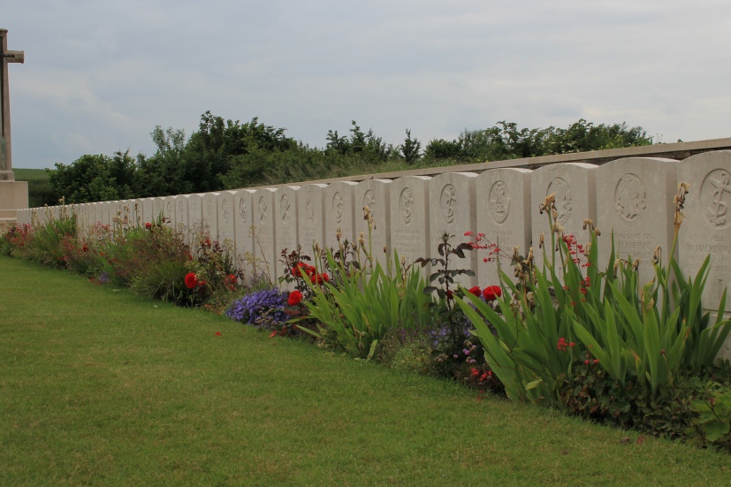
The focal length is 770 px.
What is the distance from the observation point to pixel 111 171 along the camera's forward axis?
31.2m

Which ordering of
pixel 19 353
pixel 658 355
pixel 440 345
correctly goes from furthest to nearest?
pixel 19 353 → pixel 440 345 → pixel 658 355

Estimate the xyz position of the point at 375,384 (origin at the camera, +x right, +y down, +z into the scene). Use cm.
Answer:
(6, 90, 495)

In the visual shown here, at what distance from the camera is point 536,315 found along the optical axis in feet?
13.9

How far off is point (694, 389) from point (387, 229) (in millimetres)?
3340

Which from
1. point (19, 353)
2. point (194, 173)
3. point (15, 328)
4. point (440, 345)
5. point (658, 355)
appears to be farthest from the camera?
point (194, 173)

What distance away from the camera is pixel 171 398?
4.75 metres

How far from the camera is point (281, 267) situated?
8.49 m

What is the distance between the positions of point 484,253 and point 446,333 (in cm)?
70

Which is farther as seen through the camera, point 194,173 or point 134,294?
point 194,173

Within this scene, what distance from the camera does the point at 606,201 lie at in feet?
15.0

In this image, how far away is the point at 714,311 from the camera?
403cm

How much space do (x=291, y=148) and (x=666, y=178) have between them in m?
26.5

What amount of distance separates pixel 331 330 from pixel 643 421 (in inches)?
118

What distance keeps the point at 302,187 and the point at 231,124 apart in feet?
86.8

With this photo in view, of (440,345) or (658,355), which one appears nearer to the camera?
(658,355)

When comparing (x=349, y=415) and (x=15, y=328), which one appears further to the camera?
(x=15, y=328)

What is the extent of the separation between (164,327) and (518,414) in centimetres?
429

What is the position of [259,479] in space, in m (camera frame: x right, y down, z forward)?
(-0.46, 1.03, 3.37)

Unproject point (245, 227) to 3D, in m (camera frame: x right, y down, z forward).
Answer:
(-1.48, -0.20, 9.47)

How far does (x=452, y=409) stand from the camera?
4.34m

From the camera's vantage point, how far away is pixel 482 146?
25940mm

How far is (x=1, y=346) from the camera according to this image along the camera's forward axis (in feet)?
21.1
